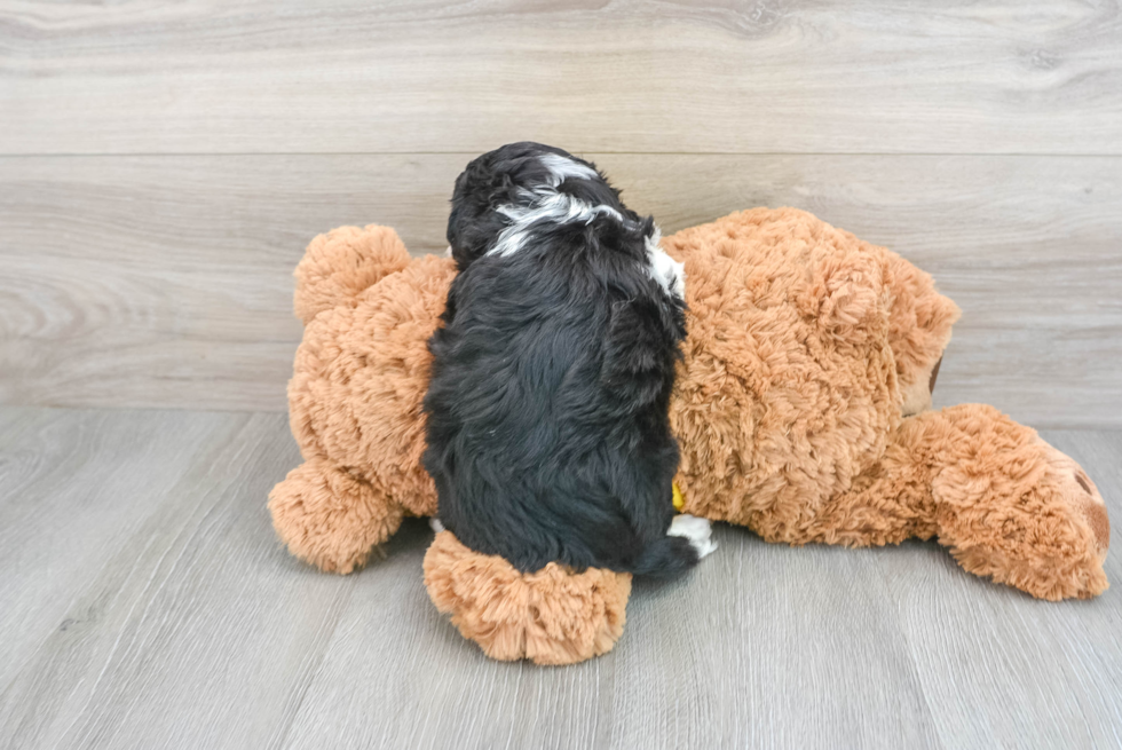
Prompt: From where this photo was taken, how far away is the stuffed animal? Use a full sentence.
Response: Along the camera's viewing axis, the stuffed animal is 65.8 centimeters out.

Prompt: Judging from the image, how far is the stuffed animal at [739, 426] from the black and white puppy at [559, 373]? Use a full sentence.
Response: The Euclidean distance from the stuffed animal at [739, 426] to the black and white puppy at [559, 373] measures 13.0 centimeters.

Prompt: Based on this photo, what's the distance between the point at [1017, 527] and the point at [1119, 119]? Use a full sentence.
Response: The 3D distance between the point at [1017, 527] and the point at [1119, 119] comes to 32.2 centimeters.

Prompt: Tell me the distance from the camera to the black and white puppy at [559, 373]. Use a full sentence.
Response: From the lens, the black and white puppy at [559, 373] is about 60.5 centimeters away.

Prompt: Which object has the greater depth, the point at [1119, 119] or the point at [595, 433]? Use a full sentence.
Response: Depth comparison of the point at [1119, 119] and the point at [595, 433]: the farther is the point at [1119, 119].

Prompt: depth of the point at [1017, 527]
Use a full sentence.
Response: The camera's distance to the point at [1017, 527] comes out to 66.0 centimeters.

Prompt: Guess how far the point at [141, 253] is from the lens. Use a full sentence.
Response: The range from the camera to the point at [141, 253] is 87.6 centimeters.

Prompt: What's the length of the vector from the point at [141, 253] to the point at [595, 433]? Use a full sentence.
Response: The distance from the point at [141, 253] to the point at [595, 433] is 48.4 centimeters.

